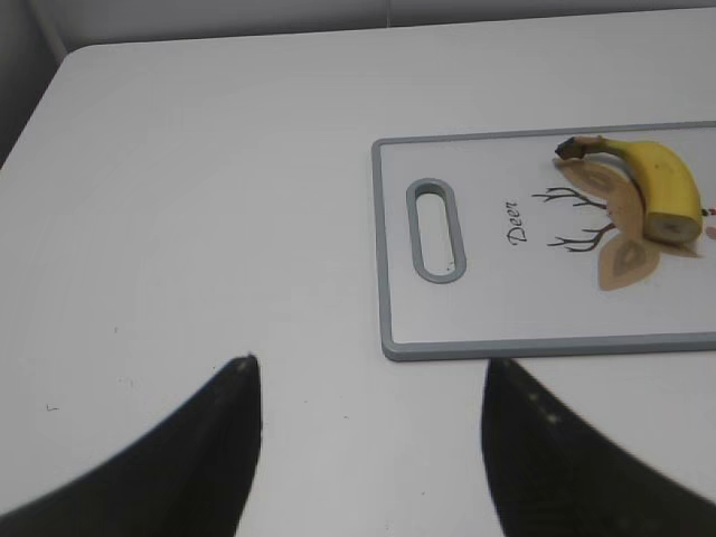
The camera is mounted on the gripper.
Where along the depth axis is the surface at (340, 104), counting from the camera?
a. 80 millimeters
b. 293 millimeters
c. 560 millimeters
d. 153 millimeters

c

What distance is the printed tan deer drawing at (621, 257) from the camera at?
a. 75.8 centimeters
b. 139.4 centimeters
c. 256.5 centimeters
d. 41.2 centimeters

d

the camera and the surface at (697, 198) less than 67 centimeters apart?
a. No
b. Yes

b

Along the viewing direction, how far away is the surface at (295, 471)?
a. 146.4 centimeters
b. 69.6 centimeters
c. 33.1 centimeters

c

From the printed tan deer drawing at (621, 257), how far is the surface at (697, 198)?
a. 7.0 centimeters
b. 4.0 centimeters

a

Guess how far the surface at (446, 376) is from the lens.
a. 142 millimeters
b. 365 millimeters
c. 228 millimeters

b

